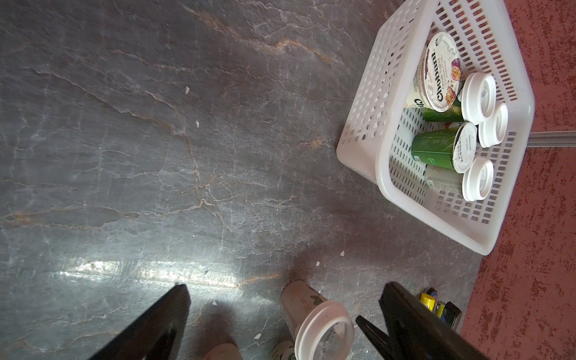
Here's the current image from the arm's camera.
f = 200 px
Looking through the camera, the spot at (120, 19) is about 0.161 meters away.
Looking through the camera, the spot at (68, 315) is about 0.167 meters away.
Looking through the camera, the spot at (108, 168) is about 0.168 meters away.
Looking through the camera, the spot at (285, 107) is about 0.239 meters away.
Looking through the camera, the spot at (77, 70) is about 0.153 meters away.
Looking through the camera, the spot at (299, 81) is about 0.244 meters away.
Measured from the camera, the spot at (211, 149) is 0.206 meters away.
